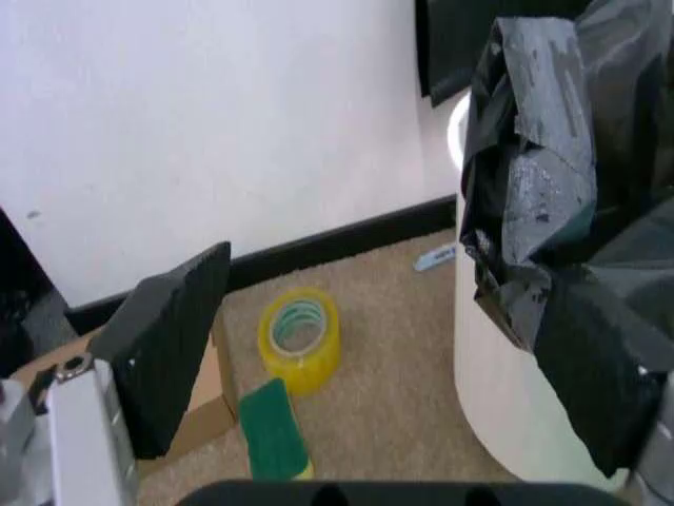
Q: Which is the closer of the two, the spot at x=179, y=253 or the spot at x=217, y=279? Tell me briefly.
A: The spot at x=217, y=279 sits closer.
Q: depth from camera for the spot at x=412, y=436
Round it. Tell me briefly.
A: 0.43 m.
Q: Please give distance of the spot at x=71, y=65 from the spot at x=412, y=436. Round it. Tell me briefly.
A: Close to 0.55 m.
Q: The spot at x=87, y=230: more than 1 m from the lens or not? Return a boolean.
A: false
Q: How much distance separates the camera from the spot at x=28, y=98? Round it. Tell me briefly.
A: Around 0.43 m.
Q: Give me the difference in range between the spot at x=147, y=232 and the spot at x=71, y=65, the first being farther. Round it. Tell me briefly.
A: Estimated 0.12 m.
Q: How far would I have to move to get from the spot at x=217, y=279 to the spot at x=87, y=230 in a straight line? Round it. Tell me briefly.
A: Just about 0.54 m.
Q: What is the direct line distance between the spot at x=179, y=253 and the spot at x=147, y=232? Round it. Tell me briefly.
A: Looks like 0.05 m.
